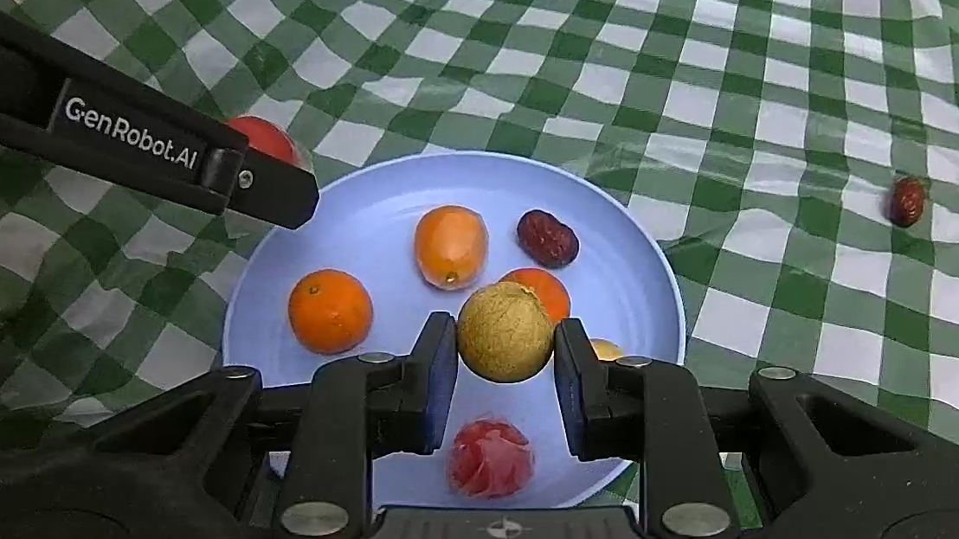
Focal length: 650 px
**is a 2 cm opening between the fingers too small for the wrapped orange fruit at (450, 246)? Write 1 for yes and 0 for no.**
1

**To reach the plate at (626, 241), does the wrapped orange fruit at (450, 246) need to go left or right, judging by the image?**
right

**To drag the wrapped red fruit at (492, 458) across to the tan round fruit at (505, 332), does it go up or down in the image?**
up

**Is the tan round fruit at (505, 332) positioned nearer to the camera than the red date, or farther away from it? Answer with closer or farther.**
closer

**Looking through the camera, how would the wrapped red fruit at (492, 458) have to move, left/right, up/down and forward/back, to end up at the wrapped orange fruit at (450, 246)? (Unit: cm) Count right and down and forward as positive.**
-2.0, -7.1, 7.3

**If the robot picked up the tan round fruit at (505, 332) and carried it to the plate at (626, 241), would that object end up farther from the camera or closer to it than where it started?**
farther

